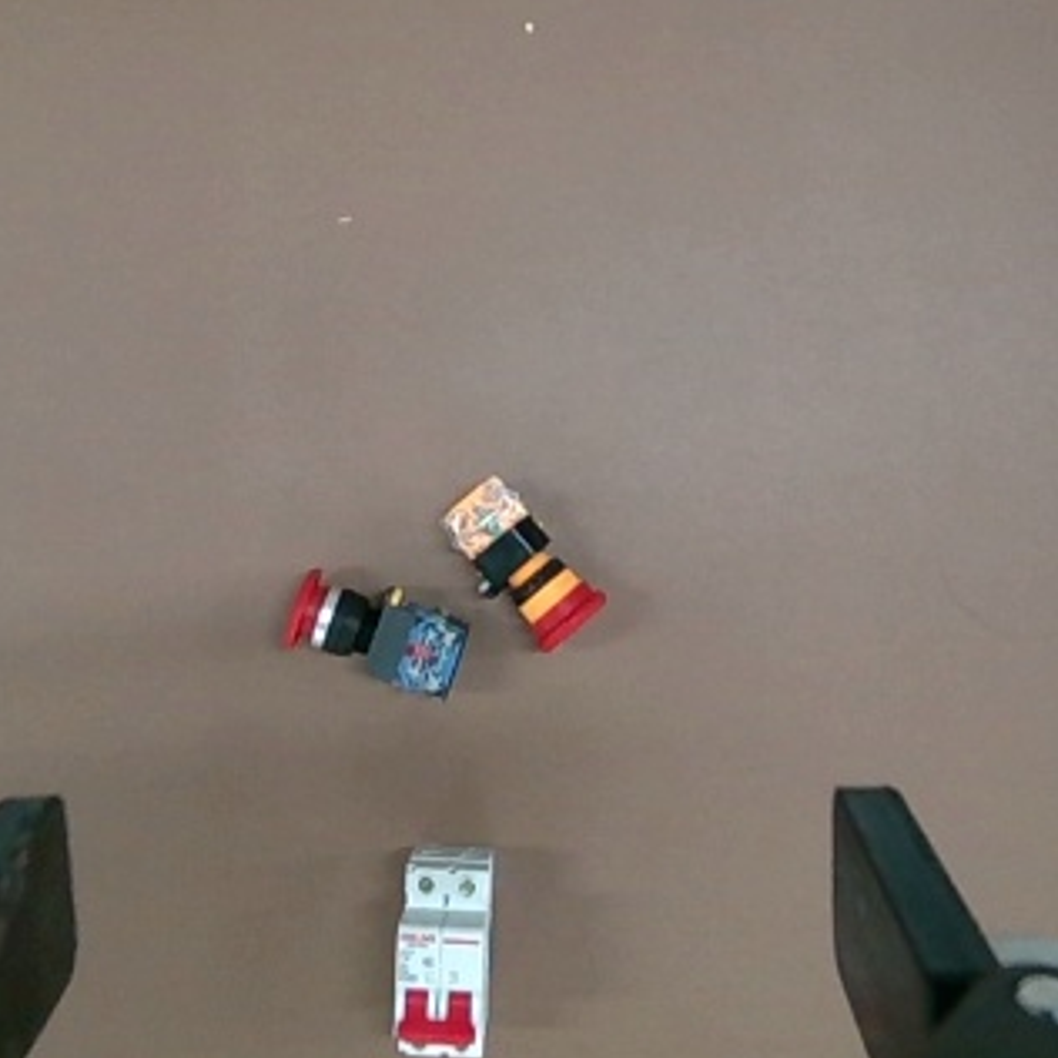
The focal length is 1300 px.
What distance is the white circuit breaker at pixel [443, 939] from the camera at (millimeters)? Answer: Around 521 mm.
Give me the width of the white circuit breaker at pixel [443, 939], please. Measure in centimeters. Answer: Around 3.6 cm across.
